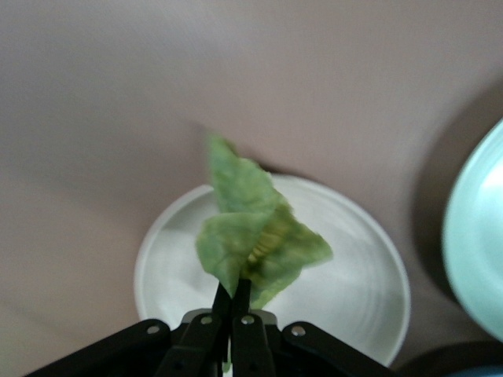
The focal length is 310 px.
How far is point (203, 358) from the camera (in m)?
0.091
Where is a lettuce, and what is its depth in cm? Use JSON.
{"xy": [253, 236], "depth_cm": 15.0}
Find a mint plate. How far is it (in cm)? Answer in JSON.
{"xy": [479, 244], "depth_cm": 20.9}
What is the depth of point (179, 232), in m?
0.225
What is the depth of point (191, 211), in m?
0.217
